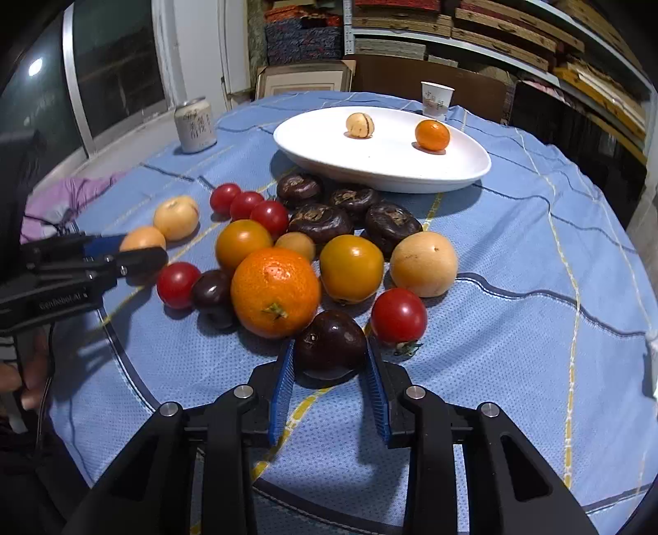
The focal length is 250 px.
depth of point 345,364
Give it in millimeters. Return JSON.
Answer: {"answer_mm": 107}
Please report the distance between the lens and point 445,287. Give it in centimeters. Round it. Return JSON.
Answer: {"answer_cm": 14}
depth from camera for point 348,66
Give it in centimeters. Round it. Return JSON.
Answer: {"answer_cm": 101}
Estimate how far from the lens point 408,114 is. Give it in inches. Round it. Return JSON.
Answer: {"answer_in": 13}
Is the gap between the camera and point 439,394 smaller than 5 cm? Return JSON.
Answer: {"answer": false}
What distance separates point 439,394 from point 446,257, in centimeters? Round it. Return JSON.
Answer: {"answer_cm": 7}
